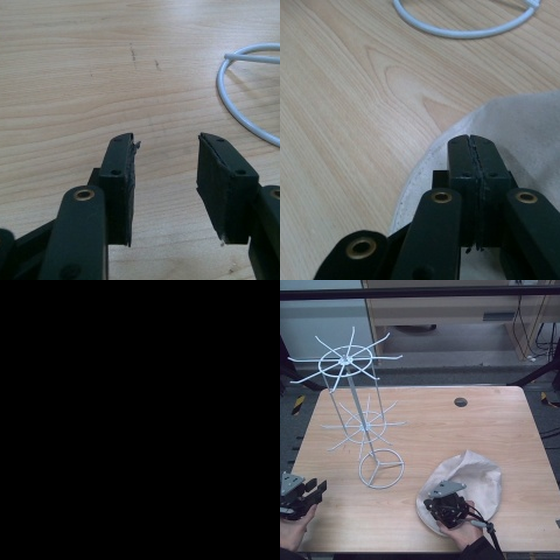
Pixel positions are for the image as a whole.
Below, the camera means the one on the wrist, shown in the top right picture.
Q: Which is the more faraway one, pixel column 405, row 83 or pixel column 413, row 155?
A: Pixel column 405, row 83.
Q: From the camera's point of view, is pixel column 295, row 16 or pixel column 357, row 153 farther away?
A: Pixel column 295, row 16.
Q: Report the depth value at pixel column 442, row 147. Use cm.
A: Around 15.1 centimeters.
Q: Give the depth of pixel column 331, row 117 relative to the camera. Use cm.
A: Around 18.1 centimeters.
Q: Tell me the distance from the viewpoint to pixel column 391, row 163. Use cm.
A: Around 15.8 centimeters.
